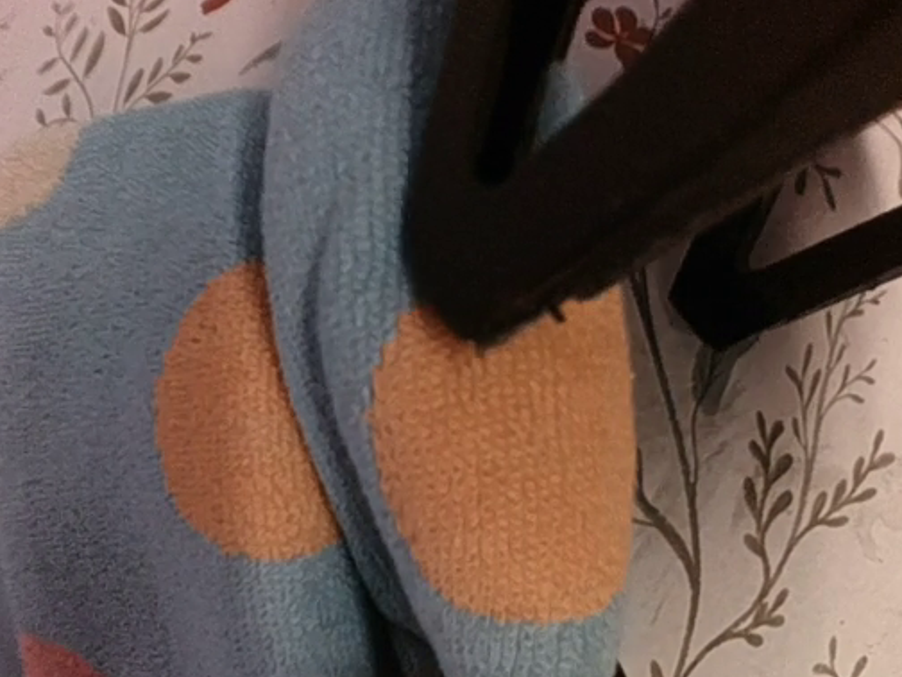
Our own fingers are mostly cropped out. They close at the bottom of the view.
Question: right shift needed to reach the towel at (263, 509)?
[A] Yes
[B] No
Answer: B

